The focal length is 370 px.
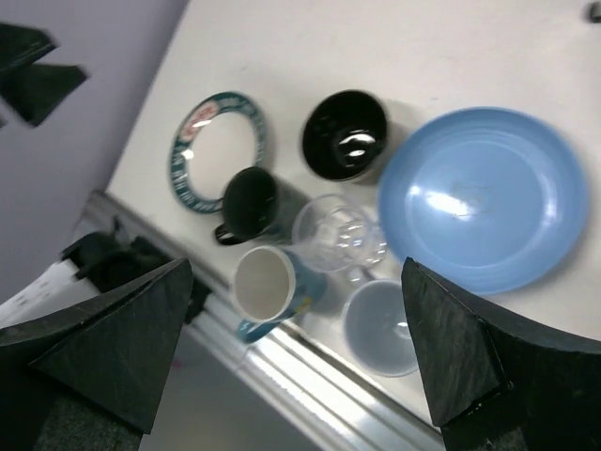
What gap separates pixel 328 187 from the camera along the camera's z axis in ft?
1.629

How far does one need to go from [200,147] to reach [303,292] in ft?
1.154

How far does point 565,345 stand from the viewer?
0.066 m

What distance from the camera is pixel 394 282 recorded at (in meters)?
0.334

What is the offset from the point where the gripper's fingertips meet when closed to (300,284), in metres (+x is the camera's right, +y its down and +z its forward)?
(-0.002, 0.044, 0.237)

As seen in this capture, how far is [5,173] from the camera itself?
0.632 meters

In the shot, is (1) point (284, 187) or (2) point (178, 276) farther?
(1) point (284, 187)

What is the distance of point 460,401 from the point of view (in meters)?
0.091

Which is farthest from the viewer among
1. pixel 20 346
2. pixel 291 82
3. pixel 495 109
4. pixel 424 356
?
pixel 291 82

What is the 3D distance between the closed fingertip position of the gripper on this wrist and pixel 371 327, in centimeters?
24.5

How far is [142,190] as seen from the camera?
0.692m

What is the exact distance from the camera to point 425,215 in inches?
16.69

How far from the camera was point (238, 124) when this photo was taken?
588 mm

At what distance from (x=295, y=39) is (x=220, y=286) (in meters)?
0.397

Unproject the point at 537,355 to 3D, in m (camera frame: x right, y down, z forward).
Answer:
(0.038, 0.022, 0.060)

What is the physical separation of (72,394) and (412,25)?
53.2 cm

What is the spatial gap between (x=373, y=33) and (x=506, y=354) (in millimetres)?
526

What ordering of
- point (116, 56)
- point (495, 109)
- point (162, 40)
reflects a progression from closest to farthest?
point (495, 109) → point (116, 56) → point (162, 40)

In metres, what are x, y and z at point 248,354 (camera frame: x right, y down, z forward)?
(-0.083, 0.180, 0.508)

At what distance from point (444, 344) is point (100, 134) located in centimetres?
80.3

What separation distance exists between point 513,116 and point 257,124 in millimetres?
342

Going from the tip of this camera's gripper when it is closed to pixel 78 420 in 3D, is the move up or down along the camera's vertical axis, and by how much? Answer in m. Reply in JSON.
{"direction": "down", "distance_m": 0.024}

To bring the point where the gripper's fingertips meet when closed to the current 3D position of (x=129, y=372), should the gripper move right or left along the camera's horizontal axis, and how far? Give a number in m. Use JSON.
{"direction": "left", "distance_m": 0.043}

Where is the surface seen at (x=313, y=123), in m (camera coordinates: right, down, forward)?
(0.006, -0.126, 0.461)

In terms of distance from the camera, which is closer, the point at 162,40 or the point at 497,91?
the point at 497,91

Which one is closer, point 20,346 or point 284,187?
point 20,346

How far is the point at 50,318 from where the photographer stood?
8.6cm
